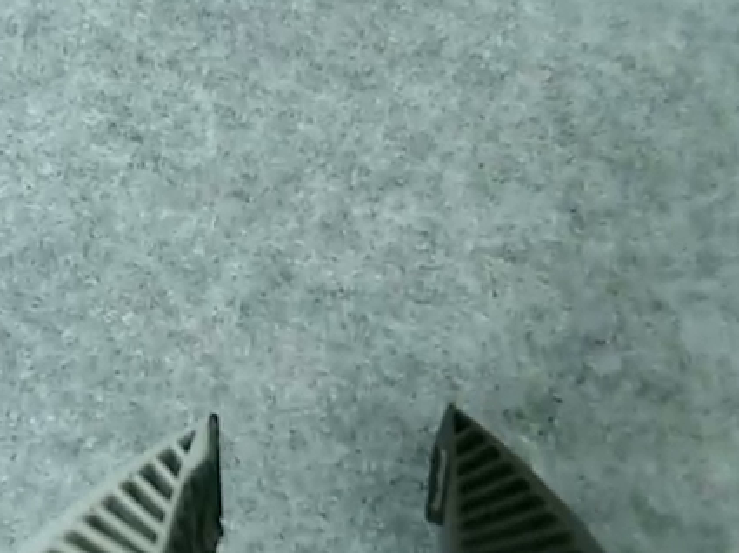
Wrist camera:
lens-to-surface at (x=254, y=226) distance (inches)	8
3D distance between the surface at (x=263, y=327) and the surface at (x=562, y=211) (inches)	3
depth of the surface at (x=263, y=327) (inches)	8
3D dist the surface at (x=696, y=329) to the surface at (x=113, y=115) (inches)	6
